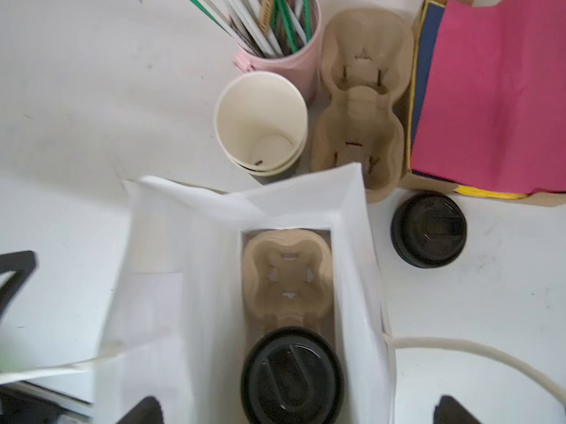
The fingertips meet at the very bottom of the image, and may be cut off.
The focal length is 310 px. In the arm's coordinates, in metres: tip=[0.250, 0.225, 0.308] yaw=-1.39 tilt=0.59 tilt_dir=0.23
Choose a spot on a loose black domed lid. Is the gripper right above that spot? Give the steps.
Loose black domed lid: pixel (428, 230)
Where the gripper would land: (304, 316)
Gap right in the image ~ 0.148 m
Gap up in the image ~ 0.098 m
Image right, in the arm's axes = (cos(yaw), sin(yaw)) = (cos(-1.39), sin(-1.39)) = (0.180, -0.984)
Image up, in the arm's axes = (-sin(yaw), cos(yaw)) = (0.984, 0.180)
Move = gap right * image right + gap up * image up = 0.148 * (0.180, -0.984) + 0.098 * (0.984, 0.180) = (0.123, -0.128) m
Target = tip + move = (0.250, 0.225) + (0.123, -0.128) = (0.373, 0.097) m
Length of the move = sqrt(0.123**2 + (-0.128)**2) = 0.178 m
Lined up (within 0.02 m)? 0.178 >= 0.02, so no
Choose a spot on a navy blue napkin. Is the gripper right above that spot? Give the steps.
Navy blue napkin: pixel (425, 68)
Where the gripper would land: (304, 316)
Gap right in the image ~ 0.143 m
Gap up in the image ~ 0.276 m
Image right, in the arm's axes = (cos(yaw), sin(yaw)) = (cos(-1.39), sin(-1.39)) = (0.180, -0.984)
Image up, in the arm's axes = (-sin(yaw), cos(yaw)) = (0.984, 0.180)
Move = gap right * image right + gap up * image up = 0.143 * (0.180, -0.984) + 0.276 * (0.984, 0.180) = (0.297, -0.091) m
Target = tip + move = (0.250, 0.225) + (0.297, -0.091) = (0.547, 0.134) m
Length of the move = sqrt(0.297**2 + (-0.091)**2) = 0.311 m
Lined up (within 0.02 m)? 0.311 >= 0.02, so no
